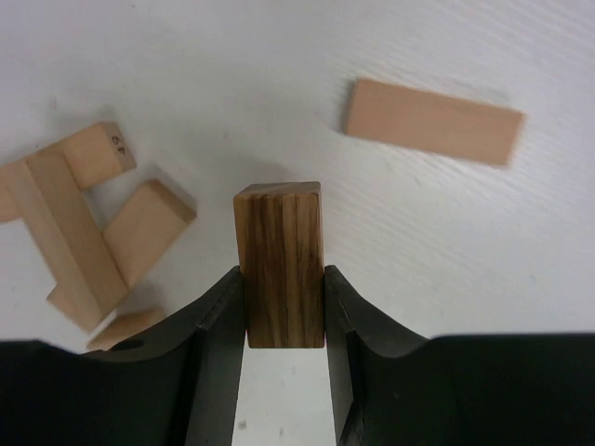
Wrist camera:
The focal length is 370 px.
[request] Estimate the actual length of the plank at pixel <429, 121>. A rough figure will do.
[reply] I'd guess 7 centimeters.
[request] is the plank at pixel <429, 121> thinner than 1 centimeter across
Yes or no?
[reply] No
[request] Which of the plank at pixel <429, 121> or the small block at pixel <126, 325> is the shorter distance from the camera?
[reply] Looks like the plank.
